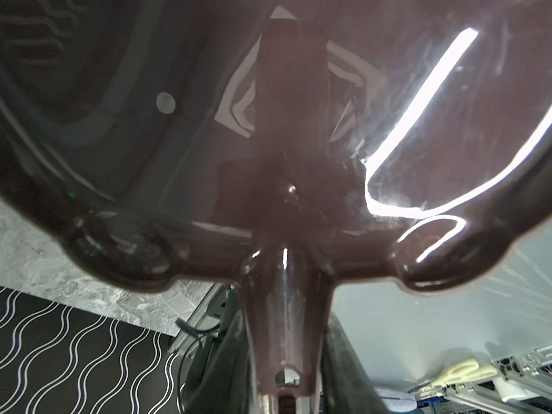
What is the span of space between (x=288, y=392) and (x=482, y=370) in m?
0.552

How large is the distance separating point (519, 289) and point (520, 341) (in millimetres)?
153

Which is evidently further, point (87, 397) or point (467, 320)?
point (87, 397)

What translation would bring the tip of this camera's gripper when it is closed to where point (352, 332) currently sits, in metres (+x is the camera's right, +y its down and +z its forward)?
(0.120, 0.142, 0.281)

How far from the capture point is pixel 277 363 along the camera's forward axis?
0.217 feet

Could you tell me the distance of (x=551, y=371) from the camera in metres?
0.412

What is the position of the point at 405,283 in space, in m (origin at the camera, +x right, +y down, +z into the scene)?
(0.040, 0.022, 0.070)

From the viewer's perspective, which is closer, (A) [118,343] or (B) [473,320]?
(B) [473,320]

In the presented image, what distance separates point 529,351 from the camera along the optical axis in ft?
1.208

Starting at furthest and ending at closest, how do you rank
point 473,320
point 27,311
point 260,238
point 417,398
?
point 417,398 > point 27,311 > point 473,320 > point 260,238

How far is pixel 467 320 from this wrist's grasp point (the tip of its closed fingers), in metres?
0.377

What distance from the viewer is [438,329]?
0.352 m

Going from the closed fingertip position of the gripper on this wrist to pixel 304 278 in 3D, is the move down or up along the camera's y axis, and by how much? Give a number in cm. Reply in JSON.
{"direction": "up", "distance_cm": 2.6}

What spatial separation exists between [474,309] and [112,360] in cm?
60.0

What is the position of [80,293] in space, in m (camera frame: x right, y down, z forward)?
(-0.300, 0.123, 0.382)

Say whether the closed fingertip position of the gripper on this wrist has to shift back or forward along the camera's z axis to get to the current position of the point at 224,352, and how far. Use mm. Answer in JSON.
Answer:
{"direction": "back", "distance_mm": 40}

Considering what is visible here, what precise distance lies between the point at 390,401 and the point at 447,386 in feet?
0.387

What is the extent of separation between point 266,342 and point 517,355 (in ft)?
1.834

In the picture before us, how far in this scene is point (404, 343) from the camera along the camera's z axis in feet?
1.273

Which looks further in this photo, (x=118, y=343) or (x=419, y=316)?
(x=118, y=343)

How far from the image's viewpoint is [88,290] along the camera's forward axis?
0.376 meters

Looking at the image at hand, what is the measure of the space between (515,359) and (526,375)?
0.078 ft

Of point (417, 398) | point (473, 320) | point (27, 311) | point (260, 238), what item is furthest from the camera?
point (417, 398)

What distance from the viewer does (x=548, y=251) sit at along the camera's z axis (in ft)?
0.762

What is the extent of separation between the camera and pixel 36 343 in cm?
42.0

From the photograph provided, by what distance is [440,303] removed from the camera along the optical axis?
1.012 feet

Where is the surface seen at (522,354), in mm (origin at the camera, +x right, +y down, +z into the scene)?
(419, 234, 379)
